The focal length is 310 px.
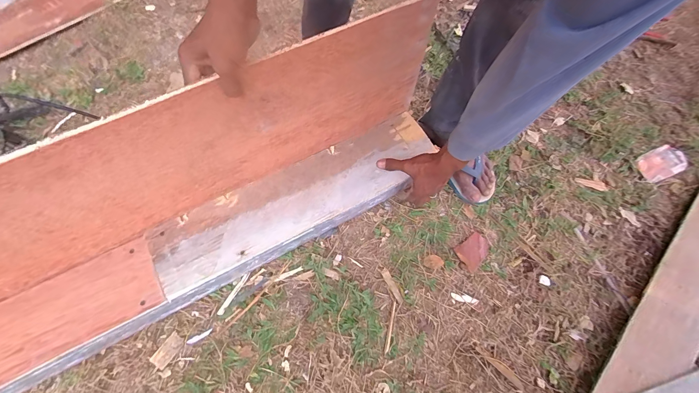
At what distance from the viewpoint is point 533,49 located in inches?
11.57

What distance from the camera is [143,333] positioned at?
0.550 metres

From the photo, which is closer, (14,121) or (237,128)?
(237,128)

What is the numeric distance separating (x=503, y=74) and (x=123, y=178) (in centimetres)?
49.1

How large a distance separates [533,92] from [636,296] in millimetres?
512

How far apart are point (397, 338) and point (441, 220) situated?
24.5 cm

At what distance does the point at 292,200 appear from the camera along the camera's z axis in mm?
563

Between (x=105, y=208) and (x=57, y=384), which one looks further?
(x=57, y=384)

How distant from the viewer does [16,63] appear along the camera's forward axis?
0.903m

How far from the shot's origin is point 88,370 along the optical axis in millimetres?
524

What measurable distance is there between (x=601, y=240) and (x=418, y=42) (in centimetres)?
53.0

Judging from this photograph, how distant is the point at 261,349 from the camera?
20.64 inches

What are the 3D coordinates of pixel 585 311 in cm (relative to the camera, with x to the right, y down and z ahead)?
(42.2, 20.6, 54.8)

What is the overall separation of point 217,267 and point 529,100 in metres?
0.508

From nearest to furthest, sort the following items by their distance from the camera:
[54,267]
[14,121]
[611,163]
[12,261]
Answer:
[12,261], [54,267], [611,163], [14,121]

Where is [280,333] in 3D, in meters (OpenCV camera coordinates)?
(-0.121, 0.239, 0.536)

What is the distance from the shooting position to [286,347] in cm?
52.4

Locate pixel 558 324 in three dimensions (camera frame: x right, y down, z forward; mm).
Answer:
(371, 228, 545)

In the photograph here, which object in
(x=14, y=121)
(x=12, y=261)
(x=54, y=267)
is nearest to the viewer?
(x=12, y=261)

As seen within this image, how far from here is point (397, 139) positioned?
61.9 centimetres

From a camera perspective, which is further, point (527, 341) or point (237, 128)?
point (527, 341)

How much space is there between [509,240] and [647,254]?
25.4cm

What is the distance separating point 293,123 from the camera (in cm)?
49.5
